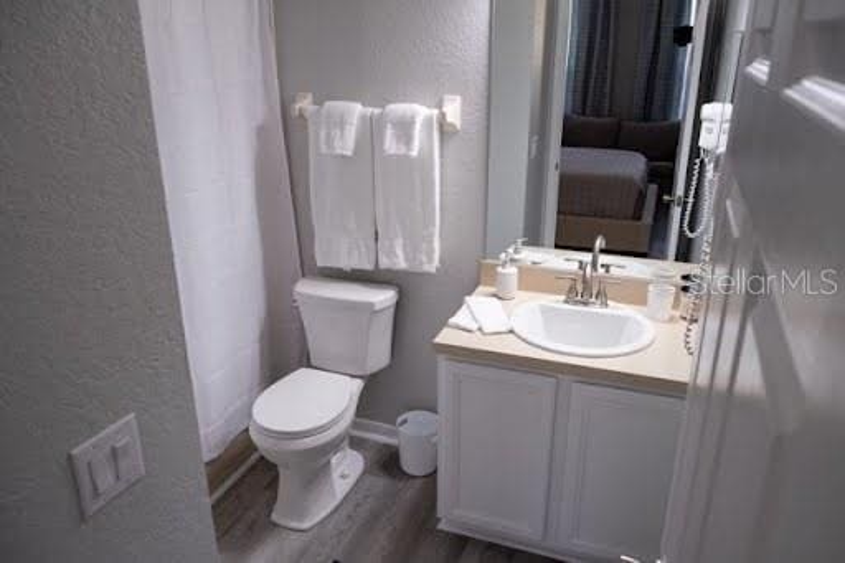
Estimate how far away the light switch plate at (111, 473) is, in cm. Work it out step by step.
Endpoints: (134, 413), (84, 519)
Actual size ≈ 16.5 cm
Size in pixels = √((134 − 84)² + (519 − 413)²) = 117 px
Focal length ≈ 610 px
Distance from the camera = focal length × actual size ÷ size in pixels = 610 × 16.5 ÷ 117 = 86.0 cm
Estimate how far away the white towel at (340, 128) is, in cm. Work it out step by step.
Endpoints: (340, 100), (340, 156)
Actual size ≈ 20.3 cm
Size in pixels = 156 − 100 = 56 px
Distance from the camera = focal length × actual size ÷ size in pixels = 610 × 20.3 ÷ 56 = 221.1 cm
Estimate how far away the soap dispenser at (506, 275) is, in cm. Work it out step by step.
Endpoints: (508, 250), (505, 299)
Actual size ≈ 17.9 cm
Size in pixels = √((508 − 505)² + (299 − 250)²) = 49 px
Distance from the camera = focal length × actual size ÷ size in pixels = 610 × 17.9 ÷ 49 = 222.8 cm
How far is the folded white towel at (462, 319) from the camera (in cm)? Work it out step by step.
Endpoints: (456, 311), (477, 331)
Actual size ≈ 9.6 cm
Size in pixels = √((477 − 456)² + (331 − 311)²) = 29 px
Distance from the camera = focal length × actual size ÷ size in pixels = 610 × 9.6 ÷ 29 = 201.9 cm
